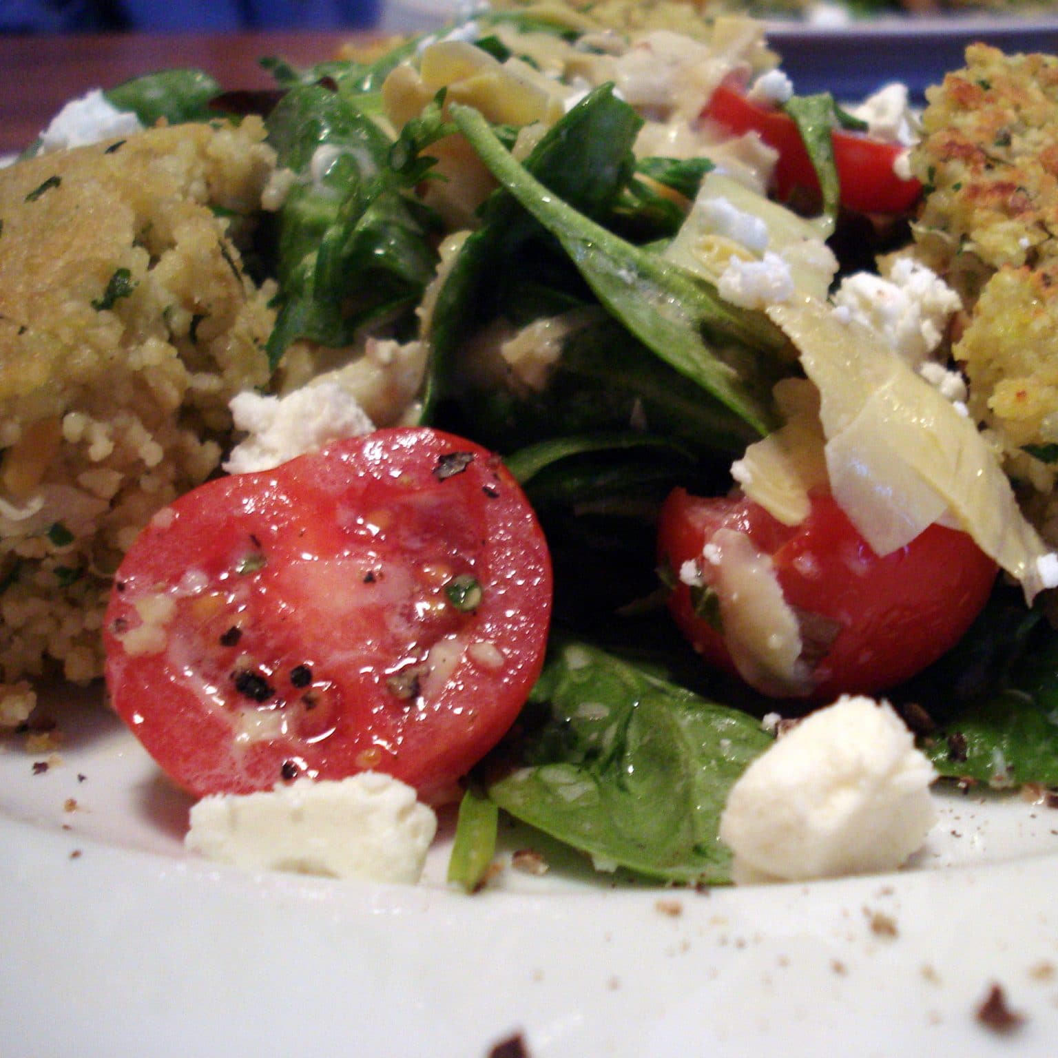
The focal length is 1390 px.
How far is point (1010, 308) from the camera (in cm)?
10.9
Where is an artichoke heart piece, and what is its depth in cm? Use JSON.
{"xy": [904, 446], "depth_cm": 10.3}
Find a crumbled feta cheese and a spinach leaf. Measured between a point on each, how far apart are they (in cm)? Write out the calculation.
Crumbled feta cheese: pixel (319, 828), depth: about 9.1 cm
Spinach leaf: pixel (651, 295), depth: about 11.4 cm
Offset across the image: about 4.4 cm
Depth offset = 11.4 - 9.1 = 2.3 cm
Straight-line distance = sqrt(offset across the image^2 + depth offset^2) = sqrt(4.4^2 + 2.3^2) = 5.0 cm
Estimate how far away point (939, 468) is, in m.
0.10
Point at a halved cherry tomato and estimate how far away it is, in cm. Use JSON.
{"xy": [333, 618], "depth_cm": 10.1}
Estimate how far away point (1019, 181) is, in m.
0.12
